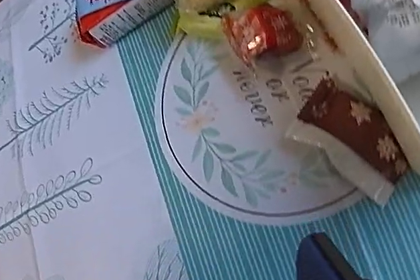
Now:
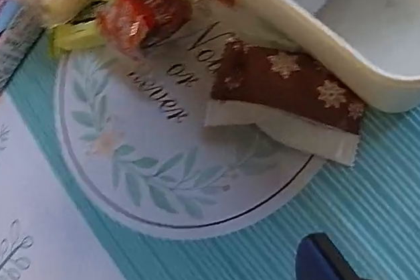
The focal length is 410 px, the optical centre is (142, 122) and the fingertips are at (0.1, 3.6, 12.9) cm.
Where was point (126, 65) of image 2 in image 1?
[234, 65]
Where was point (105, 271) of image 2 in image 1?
[159, 224]
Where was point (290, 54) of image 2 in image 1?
[367, 106]
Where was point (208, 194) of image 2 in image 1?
[267, 190]
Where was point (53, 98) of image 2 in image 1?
[160, 67]
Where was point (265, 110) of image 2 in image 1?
[334, 142]
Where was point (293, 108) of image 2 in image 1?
[356, 148]
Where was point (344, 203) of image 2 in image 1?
[366, 234]
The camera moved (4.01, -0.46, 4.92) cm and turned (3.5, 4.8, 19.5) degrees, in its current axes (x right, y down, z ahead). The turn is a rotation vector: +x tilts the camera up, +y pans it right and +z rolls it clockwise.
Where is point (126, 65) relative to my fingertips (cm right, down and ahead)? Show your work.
In image 1: (234, 65)
Lens distortion: small
Corrected for the turn = (234, 65) rotated by (-3.5, -4.8, -19.5) degrees = (179, 69)
Shift in x = 179 - 126 = 53 px
Pixels from centre = 179 - 142 = 37 px
Depth = (focal length × move right - pixels from centre × move ahead) / shift = (410 × 4.01 - 37 × 4.92) / 53 = (1644.1 - 182.04) / 53 = 1462.06 / 53 = 27.6 cm
Right of the camera = (x - centre x) × depth / focal length = (126 - 142) × 27.6 / 410 = -1.1 cm
Down from the camera = (y - centre y) × depth / focal length = (65 - 122) × 27.6 / 410 = -3.8 cm
Offset = (right, down, depth) - fingertips = (-1.1, -3.8, 27.6) - (0.1, 3.6, 12.9) = (-1.2, -7.4, 14.7) cm
Between the fingers? no
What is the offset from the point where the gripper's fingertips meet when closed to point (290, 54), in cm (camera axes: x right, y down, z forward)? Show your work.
In image 1: (367, 106)
Lens distortion: too large to triangulate
Depth by eye ≈ 20.7 cm
Right of the camera ≈ 7.9 cm
Down from the camera ≈ -3.6 cm
Offset = (right, down, depth) - fingertips = (7.9, -3.6, 20.7) - (0.1, 3.6, 12.9) = (7.8, -7.2, 7.8) cm
Between the fingers? no
